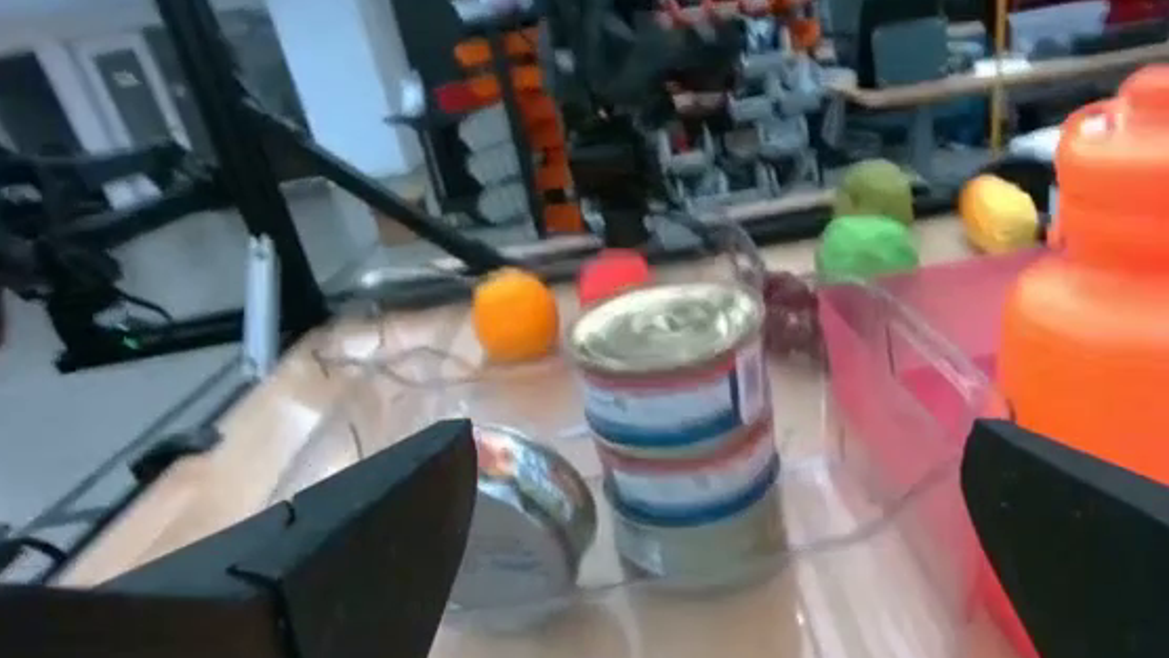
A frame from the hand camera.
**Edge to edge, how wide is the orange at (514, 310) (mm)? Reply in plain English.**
The estimated width of the orange at (514, 310) is 69 mm.

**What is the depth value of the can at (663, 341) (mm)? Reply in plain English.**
The can at (663, 341) lies at roughly 276 mm from the camera.

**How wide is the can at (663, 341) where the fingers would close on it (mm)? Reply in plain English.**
The width of the can at (663, 341) is 74 mm.

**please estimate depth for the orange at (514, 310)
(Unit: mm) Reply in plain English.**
Looking through the camera, the orange at (514, 310) is about 540 mm away.

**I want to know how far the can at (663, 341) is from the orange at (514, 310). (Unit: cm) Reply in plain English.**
The straight-line distance between the can at (663, 341) and the orange at (514, 310) is 28.8 cm.

